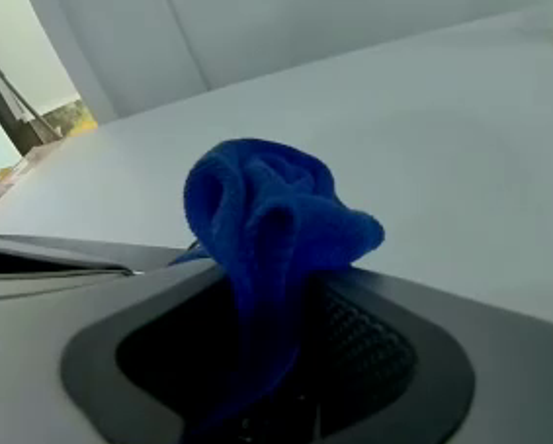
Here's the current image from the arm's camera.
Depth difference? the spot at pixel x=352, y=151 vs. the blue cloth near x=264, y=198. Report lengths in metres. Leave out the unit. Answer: 0.14
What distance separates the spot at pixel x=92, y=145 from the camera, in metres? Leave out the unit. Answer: 0.52
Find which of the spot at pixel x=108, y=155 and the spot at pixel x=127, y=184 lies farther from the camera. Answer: spot at pixel x=108, y=155
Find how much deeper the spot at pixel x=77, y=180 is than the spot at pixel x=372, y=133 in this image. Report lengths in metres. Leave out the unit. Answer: 0.17
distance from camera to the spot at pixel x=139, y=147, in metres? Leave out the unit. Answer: 0.42
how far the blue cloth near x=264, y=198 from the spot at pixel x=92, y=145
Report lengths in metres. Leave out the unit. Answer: 0.57
